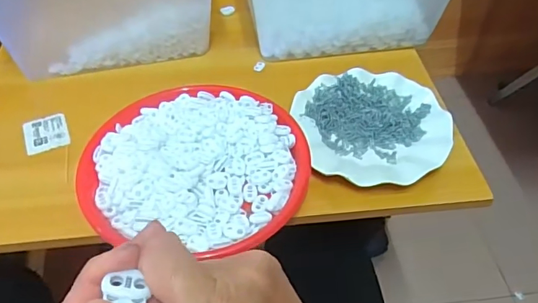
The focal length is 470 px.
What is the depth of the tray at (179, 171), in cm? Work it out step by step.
Endpoints: (75, 174), (310, 174)
Real size ≈ 25.2 cm
Apparent size = 310 - 75 = 235 px
Distance from the camera = focal length × real size / apparent size = 470 × 25.2 / 235 = 50.4 cm
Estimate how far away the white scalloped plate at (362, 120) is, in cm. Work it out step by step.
Endpoints: (294, 118), (452, 118)
Real size ≈ 18.5 cm
Apparent size = 452 - 294 = 158 px
Distance from the camera = focal length × real size / apparent size = 470 × 18.5 / 158 = 55.0 cm
